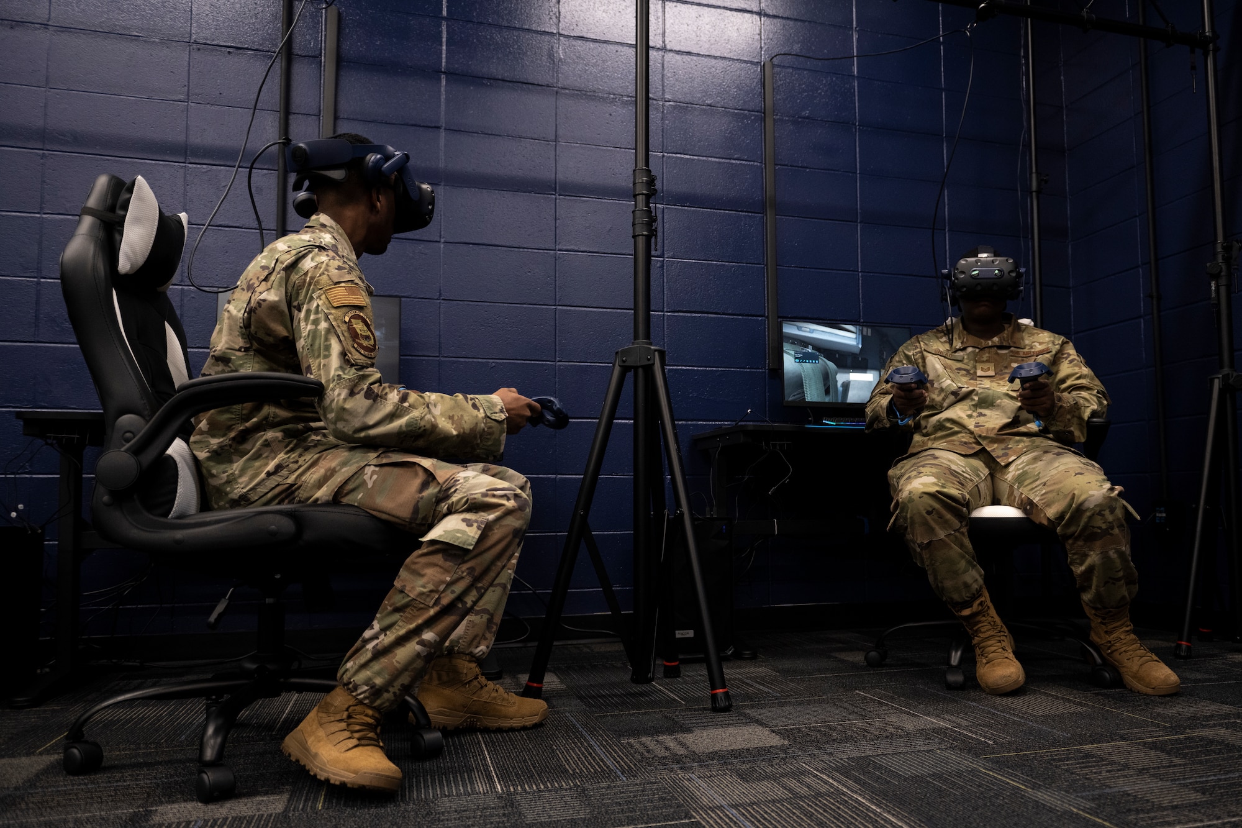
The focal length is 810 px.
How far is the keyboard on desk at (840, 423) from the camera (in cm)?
281.8
